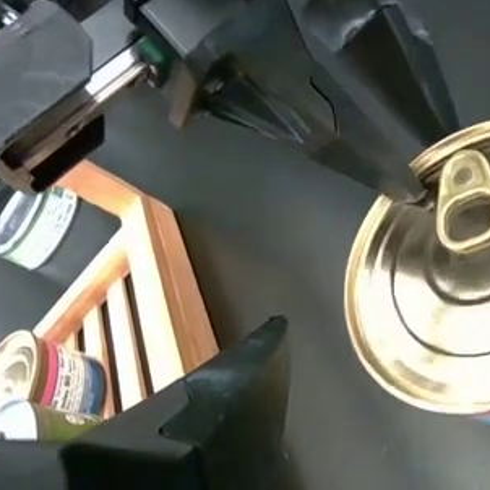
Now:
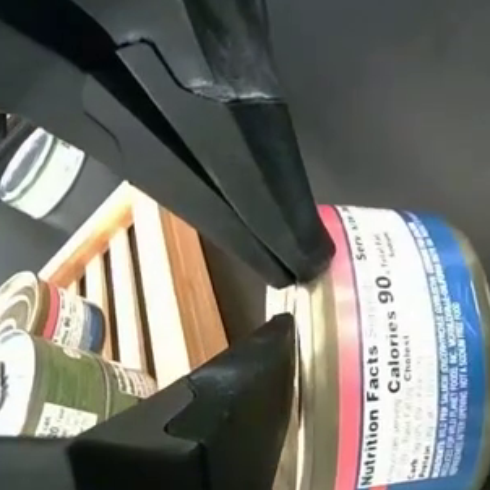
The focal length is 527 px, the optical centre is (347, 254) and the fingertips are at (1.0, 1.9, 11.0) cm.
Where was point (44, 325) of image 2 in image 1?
[44, 386]
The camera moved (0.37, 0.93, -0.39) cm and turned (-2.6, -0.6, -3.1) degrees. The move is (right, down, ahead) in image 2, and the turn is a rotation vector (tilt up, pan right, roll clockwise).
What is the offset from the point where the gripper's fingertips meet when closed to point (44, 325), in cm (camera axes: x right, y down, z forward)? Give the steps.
Same point in image 1: (44, 386)
Lens distortion: small
Corrected for the turn = (44, 386) rotated by (2.6, 0.6, 3.1) degrees = (48, 344)
Shift in y = 344 − 325 = 19 px
Pixels from centre = 344 − 254 = 90 px
Depth = (focal length × move down − pixels from centre × move ahead) ÷ shift = (527 × 0.93 − 90 × (-0.39)) ÷ 19 = (490.11 − (-35.1)) ÷ 19 = 525.21 ÷ 19 = 27.6 cm
Right of the camera = (x − centre x) × depth ÷ focal length = (44 − 347) × 27.6 ÷ 527 = -15.9 cm
Down from the camera = (y − centre y) × depth ÷ focal length = (325 − 254) × 27.6 ÷ 527 = 3.7 cm
From the fingertips = (right, down, depth) − fingertips = (-15.9, 3.7, 27.6) − (1.0, 1.9, 11.0) = (-16.9, 1.8, 16.6) cm
Is that point where the fingertips would close? no
